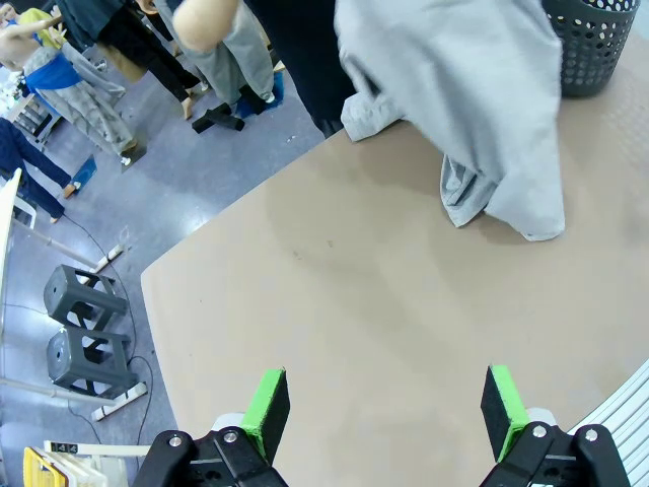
| the surface at (413, 254) camera range | 480 mm |
| closer to viewer the surface at (596, 371) vs the surface at (502, 240) | the surface at (596, 371) |
| the surface at (585, 137) depth | 443 mm |
